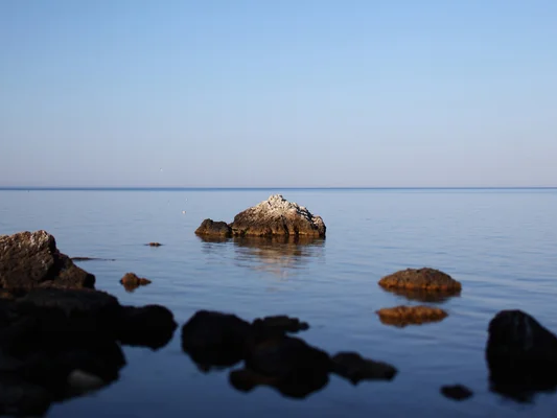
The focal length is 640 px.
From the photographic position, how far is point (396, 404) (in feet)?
44.2

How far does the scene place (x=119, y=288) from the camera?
2705cm

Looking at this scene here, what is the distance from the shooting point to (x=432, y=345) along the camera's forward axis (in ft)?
59.4

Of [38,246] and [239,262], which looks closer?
[38,246]

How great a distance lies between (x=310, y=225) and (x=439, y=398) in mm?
39887

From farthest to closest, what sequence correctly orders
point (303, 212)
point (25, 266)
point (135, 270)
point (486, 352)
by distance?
point (303, 212) → point (135, 270) → point (25, 266) → point (486, 352)

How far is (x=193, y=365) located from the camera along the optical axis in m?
16.2

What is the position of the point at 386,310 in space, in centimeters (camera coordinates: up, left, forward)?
(-349, -368, 2198)

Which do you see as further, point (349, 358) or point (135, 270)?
point (135, 270)

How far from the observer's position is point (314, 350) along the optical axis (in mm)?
15472

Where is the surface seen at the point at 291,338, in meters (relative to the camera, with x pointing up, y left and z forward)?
(-3.20, -0.31, 15.90)

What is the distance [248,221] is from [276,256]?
16296 millimetres

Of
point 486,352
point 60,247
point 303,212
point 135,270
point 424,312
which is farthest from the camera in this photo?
point 303,212

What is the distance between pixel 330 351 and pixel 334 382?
8.66 ft

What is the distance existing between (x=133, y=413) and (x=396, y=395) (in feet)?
18.4

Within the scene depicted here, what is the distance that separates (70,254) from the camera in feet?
128

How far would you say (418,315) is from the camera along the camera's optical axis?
71.2 ft

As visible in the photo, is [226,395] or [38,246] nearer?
[226,395]

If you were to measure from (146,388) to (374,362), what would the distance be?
215 inches

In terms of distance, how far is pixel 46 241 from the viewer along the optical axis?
26305 millimetres

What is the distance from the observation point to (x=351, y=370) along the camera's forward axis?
49.8ft

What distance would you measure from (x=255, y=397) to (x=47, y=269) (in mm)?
14739

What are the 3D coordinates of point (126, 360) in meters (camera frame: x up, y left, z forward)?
(-3.89, 3.90, 16.53)
